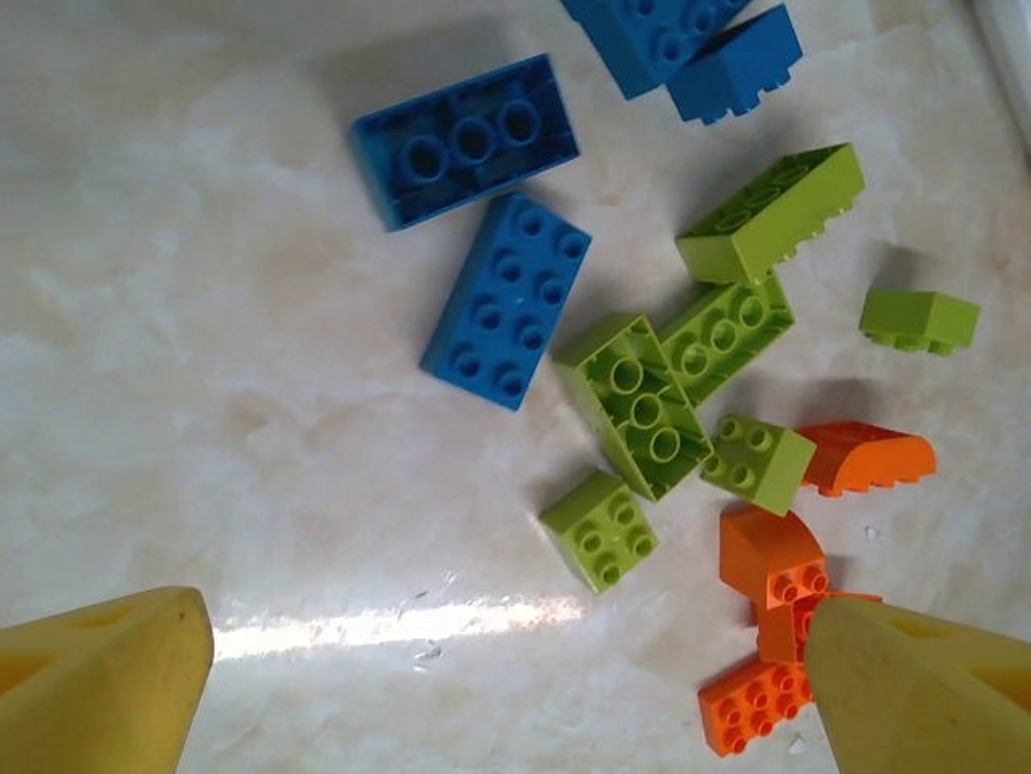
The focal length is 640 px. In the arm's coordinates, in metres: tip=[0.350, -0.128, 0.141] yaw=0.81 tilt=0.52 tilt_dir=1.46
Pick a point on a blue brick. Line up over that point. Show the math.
Blue brick: pixel (517, 278)
Where the gripper would land: (347, 443)
Error right in the picture ~ 0.049 m
Error up in the picture ~ 0.053 m
Picture right, in the arm's axes = (cos(yaw), sin(yaw)) = (cos(0.81), sin(0.81)) = (0.689, 0.724)
Picture up, in the arm's axes = (-sin(yaw), cos(yaw)) = (-0.724, 0.689)
Move = error right * picture right + error up * picture up = 0.049 * (0.689, 0.724) + 0.053 * (-0.724, 0.689) = (-0.005, 0.072) m
New position = tip + move = (0.350, -0.128) + (-0.005, 0.072) = (0.345, -0.056) m
Distance to move = sqrt((-0.005)**2 + 0.072**2) = 0.072 m
Lined up already (within 0.02 m)? 0.072 >= 0.02, so no
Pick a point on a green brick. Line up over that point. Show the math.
Green brick: pixel (617, 374)
Where the gripper would land: (347, 443)
Error right in the picture ~ 0.094 m
Error up in the picture ~ 0.020 m
Picture right, in the arm's axes = (cos(yaw), sin(yaw)) = (cos(0.81), sin(0.81)) = (0.689, 0.724)
Picture up, in the arm's axes = (-sin(yaw), cos(yaw)) = (-0.724, 0.689)
Move = error right * picture right + error up * picture up = 0.094 * (0.689, 0.724) + 0.020 * (-0.724, 0.689) = (0.050, 0.082) m
New position = tip + move = (0.350, -0.128) + (0.050, 0.082) = (0.400, -0.046) m
Distance to move = sqrt(0.050**2 + 0.082**2) = 0.096 m
Lined up already (within 0.02 m)? 0.096 >= 0.02, so no
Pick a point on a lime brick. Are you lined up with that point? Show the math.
Lime brick: pixel (603, 532)
Where the gripper would land: (347, 443)
Error right in the picture ~ 0.086 m
Error up in the picture ~ -0.037 m
Picture right, in the arm's axes = (cos(yaw), sin(yaw)) = (cos(0.81), sin(0.81)) = (0.689, 0.724)
Picture up, in the arm's axes = (-sin(yaw), cos(yaw)) = (-0.724, 0.689)
Move = error right * picture right + error up * picture up = 0.086 * (0.689, 0.724) + (-0.037) * (-0.724, 0.689) = (0.086, 0.037) m
New position = tip + move = (0.350, -0.128) + (0.086, 0.037) = (0.436, -0.091) m
Distance to move = sqrt(0.086**2 + 0.037**2) = 0.094 m
Lined up (within 0.02 m)? 0.094 >= 0.02, so no
